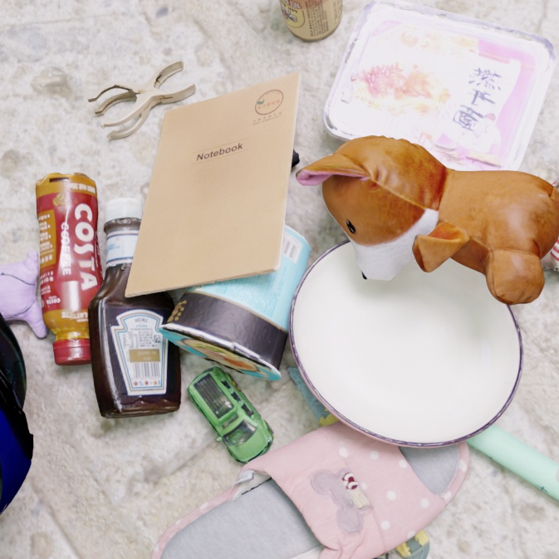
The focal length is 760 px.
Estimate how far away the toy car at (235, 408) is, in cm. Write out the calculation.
Endpoints: (198, 375), (260, 455)
Real span: about 8.9 cm
Span in the image = sqrt((260 - 198)^2 + (455 - 375)^2) = 101 px
Depth = focal length * real span / span in the image = 760 * 8.9 / 101 = 67.0 cm
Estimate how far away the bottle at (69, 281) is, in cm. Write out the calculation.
Endpoints: (66, 174), (72, 365)
Real span: about 17.7 cm
Span in the image = sqrt((72 - 66)^2 + (365 - 174)^2) = 191 px
Depth = focal length * real span / span in the image = 760 * 17.7 / 191 = 70.4 cm
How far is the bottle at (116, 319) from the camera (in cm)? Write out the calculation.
Endpoints: (119, 197), (138, 416)
Real span: about 19.7 cm
Span in the image = sqrt((138 - 119)^2 + (416 - 197)^2) = 220 px
Depth = focal length * real span / span in the image = 760 * 19.7 / 220 = 68.1 cm
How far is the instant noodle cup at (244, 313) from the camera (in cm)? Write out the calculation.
Endpoints: (287, 226), (251, 376)
Real span: about 13.3 cm
Span in the image = sqrt((287 - 251)^2 + (376 - 226)^2) = 154 px
Depth = focal length * real span / span in the image = 760 * 13.3 / 154 = 65.6 cm
